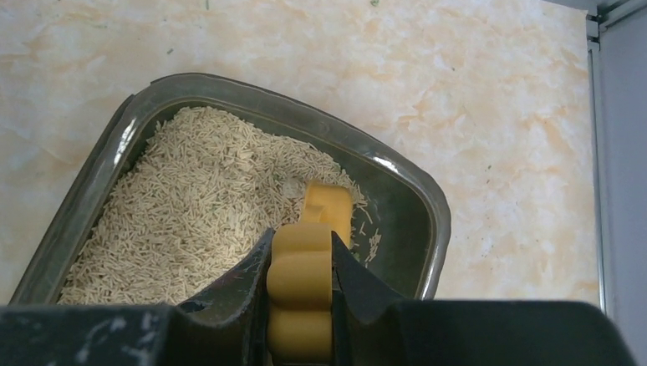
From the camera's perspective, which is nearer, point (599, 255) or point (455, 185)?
point (455, 185)

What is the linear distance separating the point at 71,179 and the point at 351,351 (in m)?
0.301

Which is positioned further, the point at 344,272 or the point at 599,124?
the point at 599,124

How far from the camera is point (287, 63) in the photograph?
0.345m

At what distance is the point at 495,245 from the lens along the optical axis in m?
0.375

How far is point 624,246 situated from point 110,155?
0.557 m

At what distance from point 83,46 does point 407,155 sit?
0.308 metres

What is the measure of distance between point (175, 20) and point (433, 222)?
282mm

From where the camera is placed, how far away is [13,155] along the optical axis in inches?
10.90

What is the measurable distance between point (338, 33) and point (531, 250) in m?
0.304

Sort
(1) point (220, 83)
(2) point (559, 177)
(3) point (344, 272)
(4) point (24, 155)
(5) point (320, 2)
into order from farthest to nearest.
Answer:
(2) point (559, 177)
(5) point (320, 2)
(4) point (24, 155)
(1) point (220, 83)
(3) point (344, 272)

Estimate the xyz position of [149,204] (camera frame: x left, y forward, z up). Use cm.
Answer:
(13.1, 26.7, -1.6)

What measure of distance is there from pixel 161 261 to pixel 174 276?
0.60 inches

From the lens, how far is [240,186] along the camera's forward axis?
0.300 metres

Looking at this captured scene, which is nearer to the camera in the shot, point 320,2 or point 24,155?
point 24,155

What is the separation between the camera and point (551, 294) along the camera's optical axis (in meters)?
0.384

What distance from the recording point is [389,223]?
13.04 inches

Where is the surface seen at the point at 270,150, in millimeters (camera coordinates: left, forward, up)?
(46, 314, 28)

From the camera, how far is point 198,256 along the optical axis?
11.31 inches

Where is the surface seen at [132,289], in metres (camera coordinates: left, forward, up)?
(0.137, 0.254, -0.077)

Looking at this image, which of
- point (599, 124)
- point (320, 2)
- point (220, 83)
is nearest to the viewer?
point (220, 83)

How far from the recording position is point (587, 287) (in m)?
0.397

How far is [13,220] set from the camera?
0.271 metres
